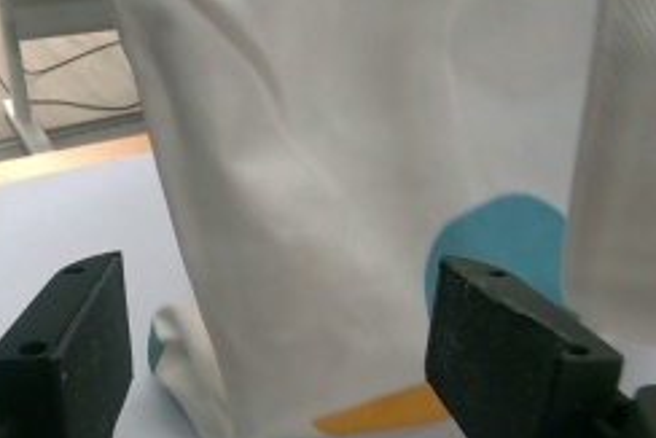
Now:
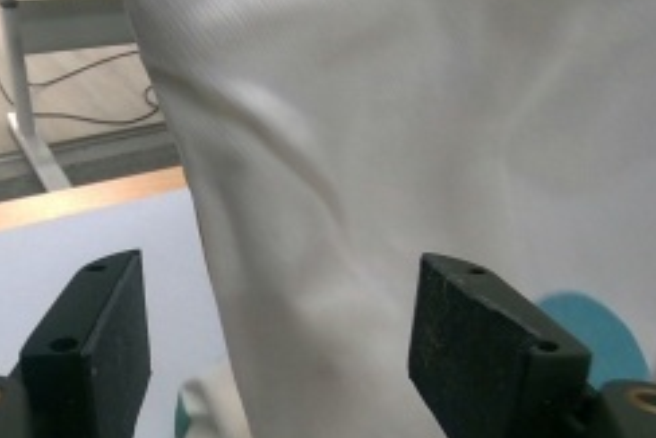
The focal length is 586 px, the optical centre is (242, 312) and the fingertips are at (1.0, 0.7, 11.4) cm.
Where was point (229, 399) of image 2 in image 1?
[197, 319]
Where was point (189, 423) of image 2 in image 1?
[161, 348]
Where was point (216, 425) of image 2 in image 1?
[186, 350]
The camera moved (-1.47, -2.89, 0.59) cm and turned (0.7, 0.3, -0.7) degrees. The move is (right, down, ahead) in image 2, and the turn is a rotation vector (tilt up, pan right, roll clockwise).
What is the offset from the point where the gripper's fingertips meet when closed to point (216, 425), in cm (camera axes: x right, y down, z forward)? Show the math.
Match in image 1: (186, 350)
Lens distortion: small
Without the rotation = (186, 350) rotated by (-0.7, -0.3, 0.7) degrees = (182, 357)
Shift in y = 357 - 425 = -68 px
Pixels from centre = 357 - 312 = 45 px
Depth = (focal length · move down - pixels from centre · move ahead) / shift = (586 · (-2.89) - 45 · 0.59) / (-68) = (-1693.54 - 26.55) / (-68) = -1720.09 / (-68) = 25.3 cm
Right of the camera = (x - centre x) · depth / focal length = (216 - 242) · 25.3 / 586 = -1.1 cm
Down from the camera = (y - centre y) · depth / focal length = (425 - 312) · 25.3 / 586 = 4.9 cm
From the fingertips = (right, down, depth) - fingertips = (-1.1, 4.9, 25.3) - (1.0, 0.7, 11.4) = (-2.1, 4.2, 13.9) cm
Would the fingertips close on that exact spot? no
